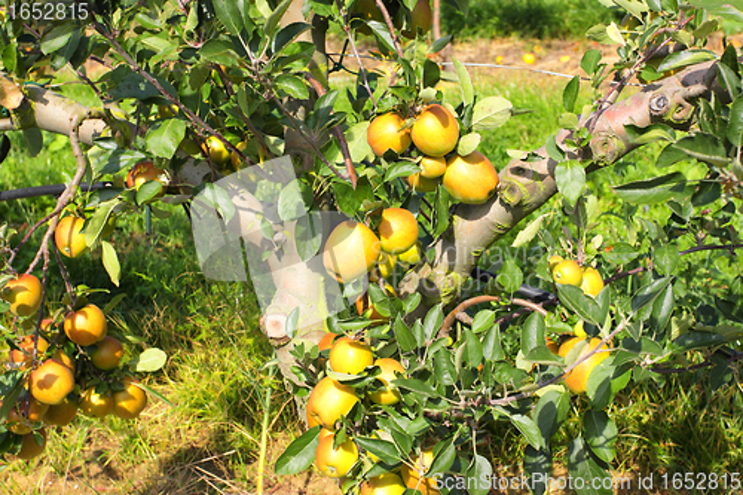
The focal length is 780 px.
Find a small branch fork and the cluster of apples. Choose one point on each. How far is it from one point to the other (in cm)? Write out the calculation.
Small branch fork: at (630, 73), depth ≈ 116.8 cm
Cluster of apples: at (342, 403), depth ≈ 114.8 cm
Offset in the image plane ≈ 65.2 cm
Depth offset = 116.8 − 114.8 = 2.0 cm
Straight-line distance = √(offset in the image plane² + depth offset²) = √(65.2² + 2.0²) = 65.2 cm
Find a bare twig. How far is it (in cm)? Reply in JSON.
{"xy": [164, 91], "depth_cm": 112.8}
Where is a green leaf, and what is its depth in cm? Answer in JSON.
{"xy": [653, 189], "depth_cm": 92.9}
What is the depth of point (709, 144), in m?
0.90
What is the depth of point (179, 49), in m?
1.14
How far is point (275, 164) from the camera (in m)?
1.31
